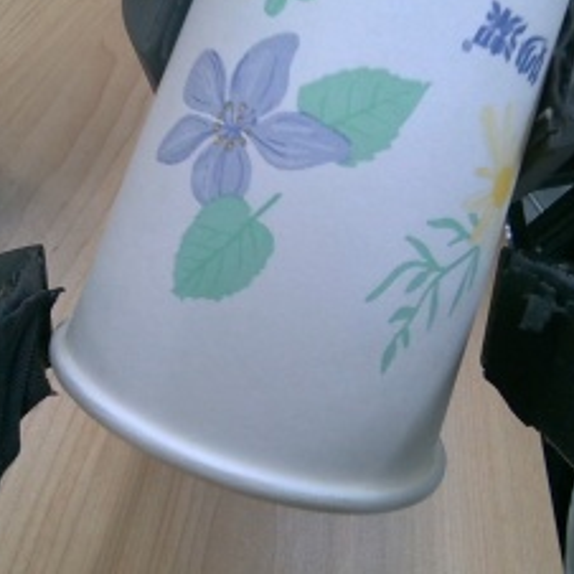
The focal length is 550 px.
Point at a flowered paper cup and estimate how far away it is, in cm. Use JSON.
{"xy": [260, 341], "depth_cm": 7.0}
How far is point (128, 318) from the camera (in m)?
0.08
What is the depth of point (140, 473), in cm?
17.7
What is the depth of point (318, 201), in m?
0.07
